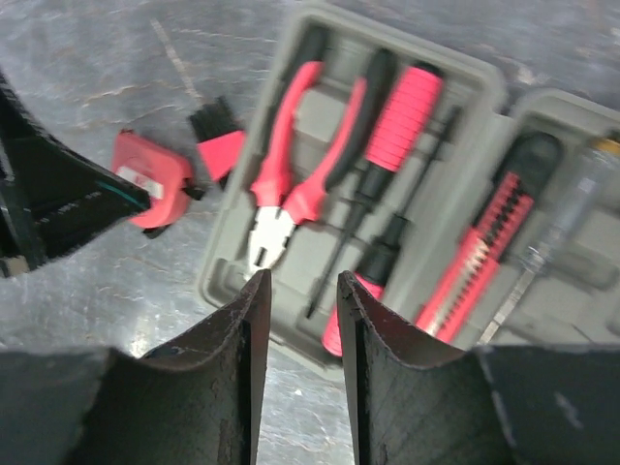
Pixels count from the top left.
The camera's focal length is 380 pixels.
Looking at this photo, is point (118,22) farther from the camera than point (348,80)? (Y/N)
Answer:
Y.
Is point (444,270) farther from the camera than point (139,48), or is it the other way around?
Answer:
Point (139,48).
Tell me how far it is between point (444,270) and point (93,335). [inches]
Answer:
12.0 inches.
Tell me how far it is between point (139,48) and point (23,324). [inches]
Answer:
11.2 inches.
